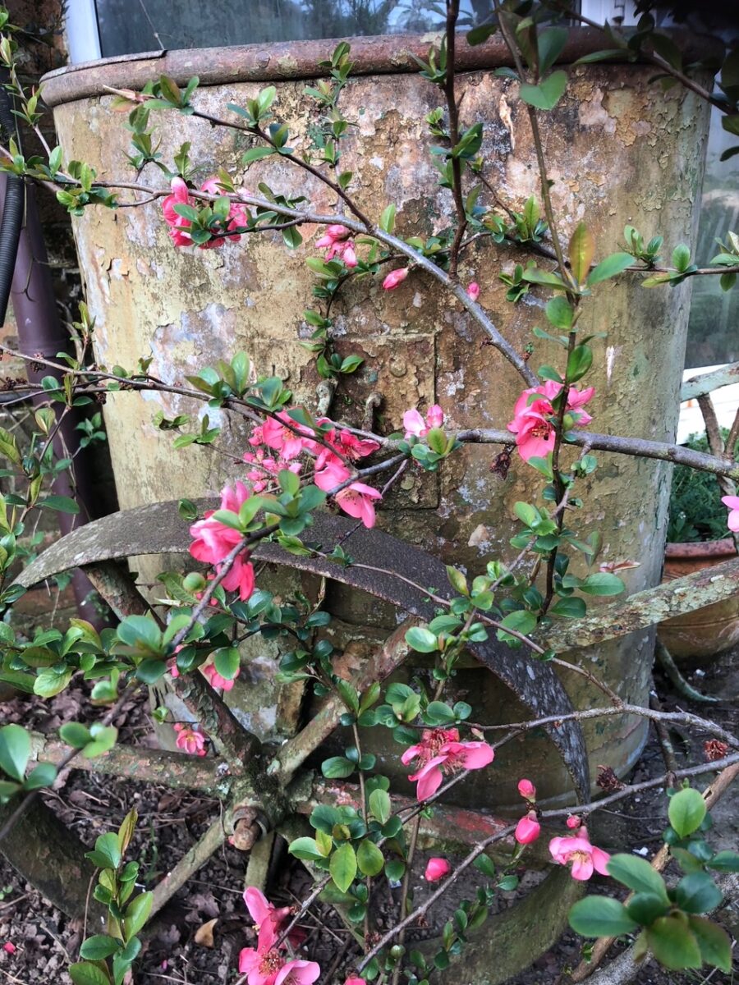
Does the green leaf at pixel (600, 917) sit beyond the 20 cm mark from the camera?
Answer:
yes
Does the pink flower at pixel (225, 542) sit beyond the 20 cm mark from the camera?
Answer:
yes
Does the point at (29, 776) sit beyond the 24 cm mark from the camera?
Answer:
yes
Does the point at (441, 745) sit beyond the 30 cm mark from the camera?
Answer:
yes
Does the point at (335, 376) sit beyond the 60 cm mark from the camera?
Answer:
yes
Does the point at (566, 124) sit beyond the 160 cm mark from the camera?
Answer:
no
